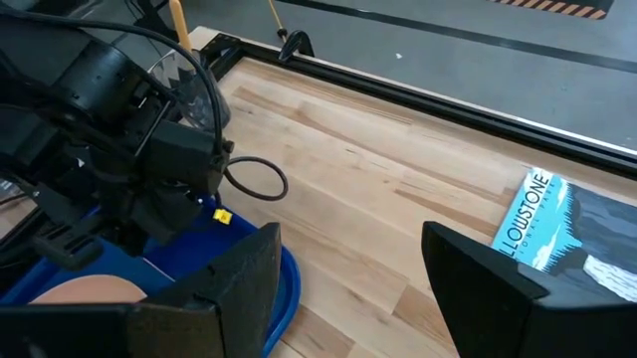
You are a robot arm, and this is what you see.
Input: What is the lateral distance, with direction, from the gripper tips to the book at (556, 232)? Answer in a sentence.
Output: Lining my fingers up with the book at (556, 232) takes a sideways move of 24.6 centimeters to the right.
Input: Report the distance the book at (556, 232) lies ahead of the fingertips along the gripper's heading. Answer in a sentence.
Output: For the fingertips to be even with the book at (556, 232), the arm must advance 21.8 centimeters.
